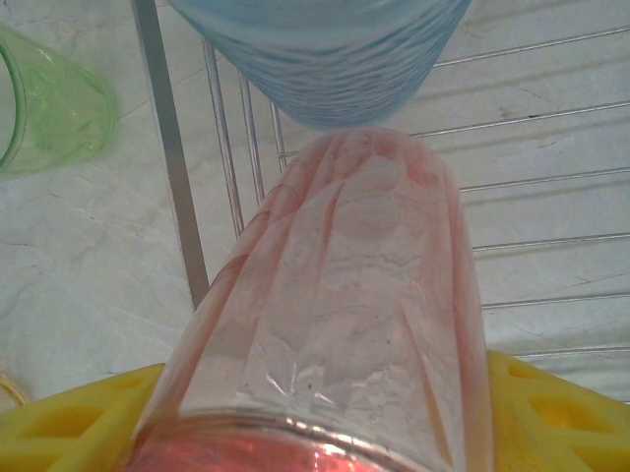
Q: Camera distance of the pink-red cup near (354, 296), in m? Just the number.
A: 0.069
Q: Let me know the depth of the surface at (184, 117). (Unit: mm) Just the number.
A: 219
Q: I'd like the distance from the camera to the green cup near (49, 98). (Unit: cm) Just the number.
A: 16.3
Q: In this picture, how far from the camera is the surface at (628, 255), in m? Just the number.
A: 0.206
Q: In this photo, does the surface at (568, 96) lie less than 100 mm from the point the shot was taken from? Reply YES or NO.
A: NO
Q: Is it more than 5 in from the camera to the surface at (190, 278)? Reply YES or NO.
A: YES
